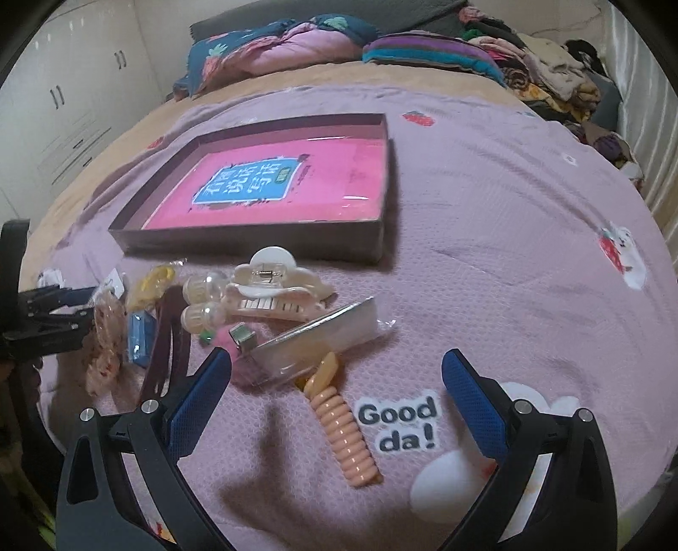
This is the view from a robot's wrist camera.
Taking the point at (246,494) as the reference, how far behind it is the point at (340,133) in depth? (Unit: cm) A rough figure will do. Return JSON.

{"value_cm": 21}

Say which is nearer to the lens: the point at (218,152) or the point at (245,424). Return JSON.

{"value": "point at (245,424)"}

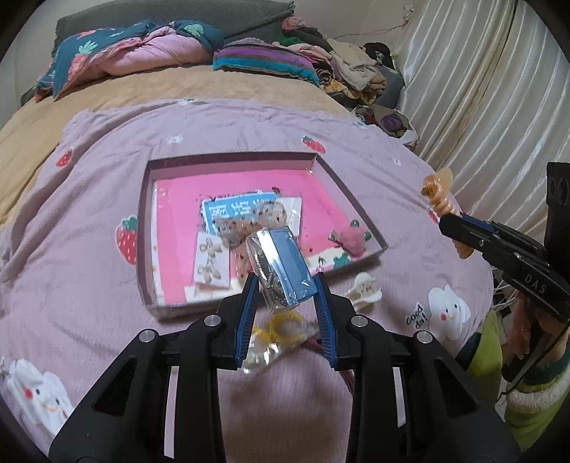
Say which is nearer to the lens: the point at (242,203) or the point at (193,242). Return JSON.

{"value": "point at (193,242)"}

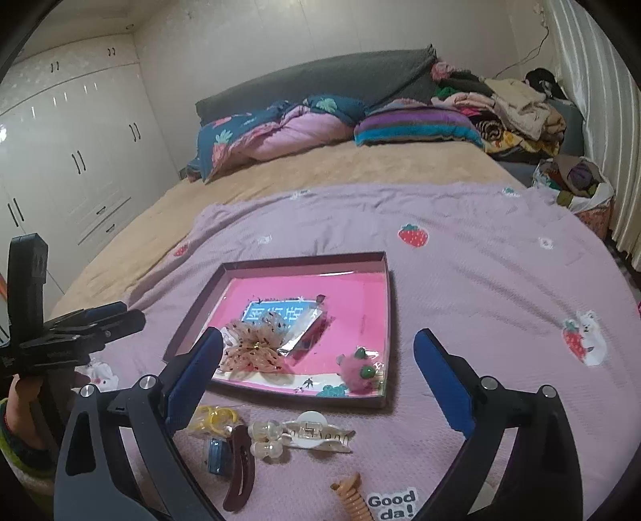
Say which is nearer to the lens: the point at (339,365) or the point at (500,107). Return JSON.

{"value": "point at (339,365)"}

